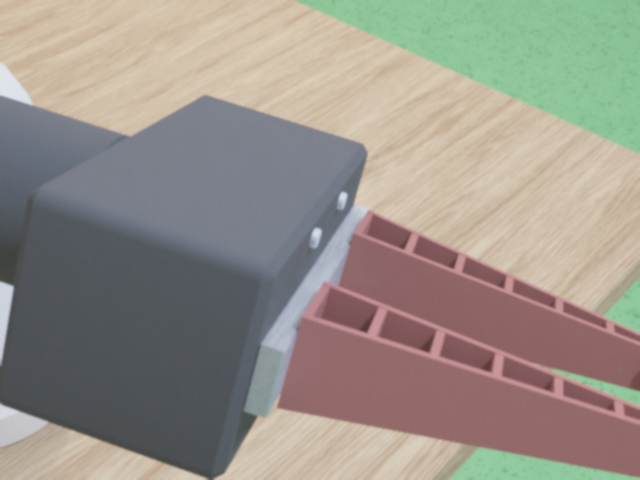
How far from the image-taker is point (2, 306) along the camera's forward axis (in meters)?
0.680

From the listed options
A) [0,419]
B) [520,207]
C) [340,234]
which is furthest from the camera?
[520,207]

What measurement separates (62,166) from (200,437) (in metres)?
0.083

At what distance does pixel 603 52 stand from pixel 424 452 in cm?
241.1

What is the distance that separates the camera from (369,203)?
930 mm

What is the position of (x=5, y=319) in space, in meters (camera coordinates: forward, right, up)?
(0.688, -0.206, -0.052)

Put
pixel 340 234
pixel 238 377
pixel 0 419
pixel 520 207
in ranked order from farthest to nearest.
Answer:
pixel 520 207, pixel 0 419, pixel 340 234, pixel 238 377

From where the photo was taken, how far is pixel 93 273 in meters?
0.230

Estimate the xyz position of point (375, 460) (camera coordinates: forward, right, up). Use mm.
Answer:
(716, 38, -150)

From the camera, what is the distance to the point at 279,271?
8.93 inches

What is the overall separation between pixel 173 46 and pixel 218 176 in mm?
890

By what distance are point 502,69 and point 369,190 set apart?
78.33 inches

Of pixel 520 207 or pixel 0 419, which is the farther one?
pixel 520 207

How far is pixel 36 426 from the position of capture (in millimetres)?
718

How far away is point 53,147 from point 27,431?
483mm

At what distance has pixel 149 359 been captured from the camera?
9.22 inches

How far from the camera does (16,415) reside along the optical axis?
2.292 ft

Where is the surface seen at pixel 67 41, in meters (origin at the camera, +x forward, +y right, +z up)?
(1.125, -0.270, 0.212)

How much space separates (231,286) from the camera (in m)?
0.224

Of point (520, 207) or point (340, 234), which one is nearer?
point (340, 234)

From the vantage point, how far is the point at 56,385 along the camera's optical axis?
24.2 cm

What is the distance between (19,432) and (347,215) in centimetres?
46.1

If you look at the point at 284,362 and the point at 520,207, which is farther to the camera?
the point at 520,207
